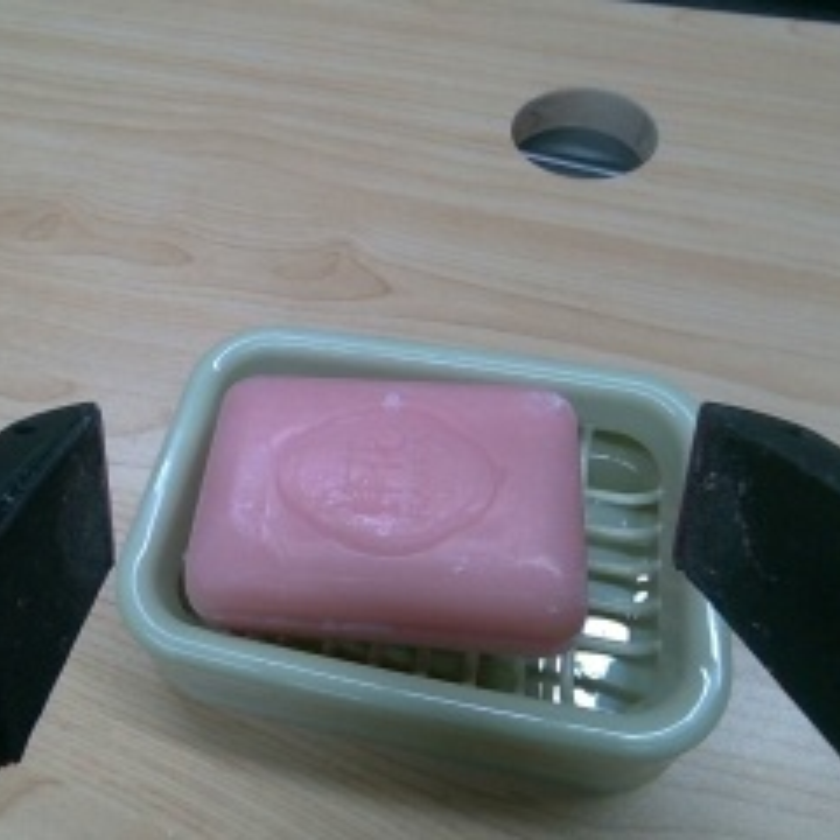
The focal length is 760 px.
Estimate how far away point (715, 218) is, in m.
0.241
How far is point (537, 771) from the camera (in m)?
0.154
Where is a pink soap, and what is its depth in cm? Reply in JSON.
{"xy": [390, 516], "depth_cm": 14.7}
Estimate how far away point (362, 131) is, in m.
0.278
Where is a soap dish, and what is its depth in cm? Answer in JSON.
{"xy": [582, 719], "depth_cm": 13.7}
